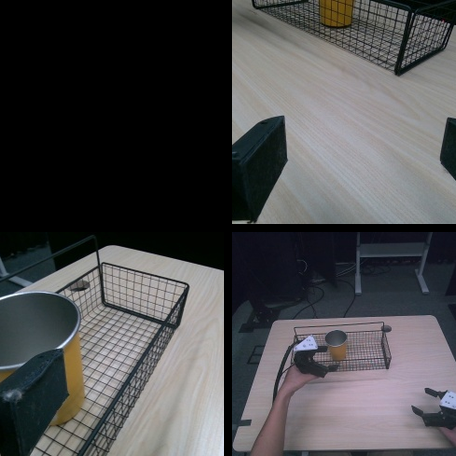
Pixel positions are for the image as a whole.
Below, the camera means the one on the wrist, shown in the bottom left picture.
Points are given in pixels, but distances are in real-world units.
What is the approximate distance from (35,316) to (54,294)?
3.2 cm

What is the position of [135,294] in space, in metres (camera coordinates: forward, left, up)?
(0.404, -0.049, 0.100)

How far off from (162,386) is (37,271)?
6.502ft

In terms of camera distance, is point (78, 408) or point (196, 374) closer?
point (78, 408)

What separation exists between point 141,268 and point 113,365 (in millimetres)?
312

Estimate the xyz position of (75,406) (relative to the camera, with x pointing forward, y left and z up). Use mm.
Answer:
(208, 36, -62)

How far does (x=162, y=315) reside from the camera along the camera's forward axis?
35.0 cm

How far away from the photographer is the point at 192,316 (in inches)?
13.53

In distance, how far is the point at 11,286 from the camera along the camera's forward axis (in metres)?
1.759

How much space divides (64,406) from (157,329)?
0.192 m

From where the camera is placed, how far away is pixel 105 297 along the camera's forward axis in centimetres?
39.7

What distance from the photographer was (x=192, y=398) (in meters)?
0.230

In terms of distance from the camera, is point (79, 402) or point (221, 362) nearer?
point (79, 402)

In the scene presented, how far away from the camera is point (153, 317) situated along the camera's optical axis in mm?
347

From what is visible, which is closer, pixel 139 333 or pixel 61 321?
pixel 61 321

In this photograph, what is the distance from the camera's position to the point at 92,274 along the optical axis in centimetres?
47.5

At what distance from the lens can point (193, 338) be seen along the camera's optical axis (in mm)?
303
